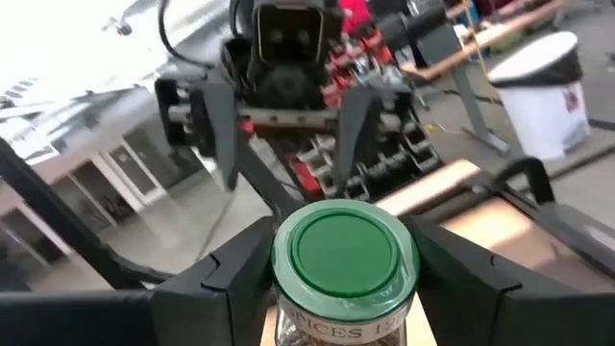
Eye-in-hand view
distance from camera to the green lid at pixel [347, 252]? Measure in centimetres. Don't use digits. -> Nine centimetres
Give me the range from the camera to point [353, 234]. Measure in centimetres. Don't use digits. -> Ten centimetres
What's the distance from my viewpoint to point [88, 149]? Measure in centimetres. Don't use digits. -> Four hundred thirty-six centimetres
Is the camera more than 1000 centimetres away from point [70, 160]? Return a boolean. -> False
Now find how far the green lid at pixel [347, 252] is from point [287, 274]. Measure in centimetres. Don't use digits. -> Two centimetres
